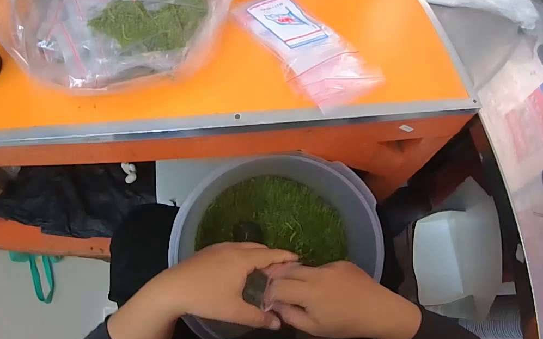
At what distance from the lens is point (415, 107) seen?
35.0 cm

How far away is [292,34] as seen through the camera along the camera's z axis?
338mm

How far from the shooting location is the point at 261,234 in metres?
0.519

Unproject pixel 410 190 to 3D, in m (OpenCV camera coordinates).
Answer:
(0.489, 0.087, 1.113)

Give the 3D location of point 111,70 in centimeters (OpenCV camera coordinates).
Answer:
(-14.6, -8.6, 26.9)

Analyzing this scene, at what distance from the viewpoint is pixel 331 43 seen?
1.164 ft

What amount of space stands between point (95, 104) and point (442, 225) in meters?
0.650

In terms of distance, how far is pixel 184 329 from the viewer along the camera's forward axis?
34.5cm

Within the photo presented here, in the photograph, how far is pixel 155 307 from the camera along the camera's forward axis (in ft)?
0.896

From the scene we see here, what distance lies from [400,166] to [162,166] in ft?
2.384

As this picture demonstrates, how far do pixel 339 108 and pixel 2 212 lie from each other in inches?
45.95

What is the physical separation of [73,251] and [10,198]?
323 millimetres

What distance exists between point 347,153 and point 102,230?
2.752 feet

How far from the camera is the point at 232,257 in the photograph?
29.9cm

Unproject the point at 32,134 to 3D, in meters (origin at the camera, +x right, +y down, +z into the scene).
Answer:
(-0.262, -0.028, 0.299)

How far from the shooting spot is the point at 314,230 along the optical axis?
0.496 m

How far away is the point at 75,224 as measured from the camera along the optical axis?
3.043ft
